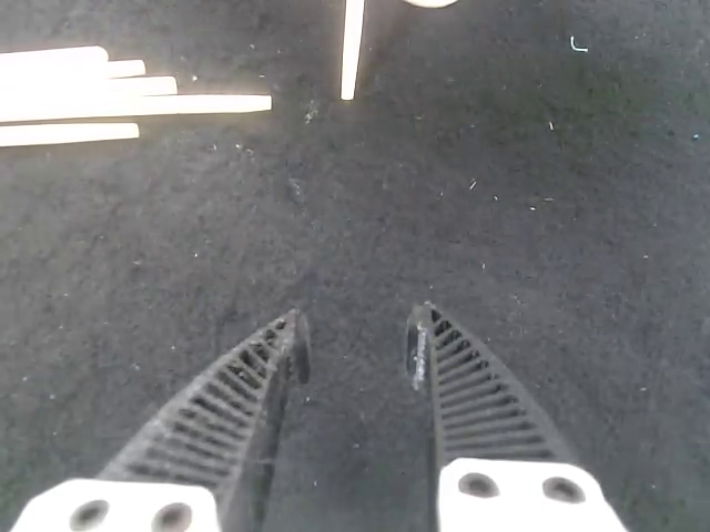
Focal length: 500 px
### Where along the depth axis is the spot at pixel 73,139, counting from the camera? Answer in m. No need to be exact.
0.09

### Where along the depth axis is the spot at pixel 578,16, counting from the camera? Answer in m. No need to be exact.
0.12

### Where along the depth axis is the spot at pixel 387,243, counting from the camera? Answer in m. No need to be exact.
0.10

